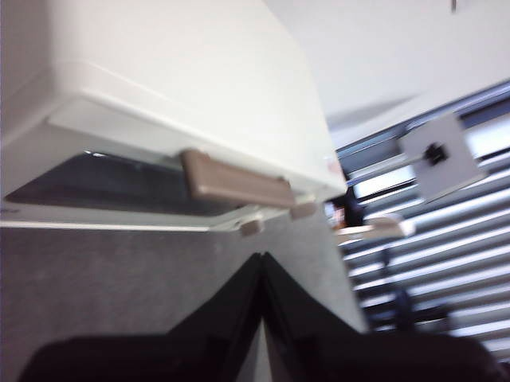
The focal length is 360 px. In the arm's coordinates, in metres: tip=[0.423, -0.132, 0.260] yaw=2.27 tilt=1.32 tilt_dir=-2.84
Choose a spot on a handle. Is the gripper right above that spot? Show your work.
Handle: pixel (237, 180)
Where the gripper would land: (172, 308)
Error right in the image ≈ 0.043 m
Error up in the image ≈ 0.109 m
Image right, in the arm's axes = (cos(yaw), sin(yaw)) = (cos(2.27), sin(2.27)) = (-0.644, 0.765)
Image up, in the arm's axes = (-sin(yaw), cos(yaw)) = (-0.765, -0.644)
Move = error right × image right + error up × image up = 0.043 × (-0.644, 0.765) + 0.109 × (-0.765, -0.644) = (-0.111, -0.037) m
Goal = tip + move = (0.423, -0.132) + (-0.111, -0.037) = (0.312, -0.169) m
Length of the move = √((-0.111)² + (-0.037)²) = 0.117 m
Lined up (within 0.02 m)? 0.117 ≥ 0.02, so no
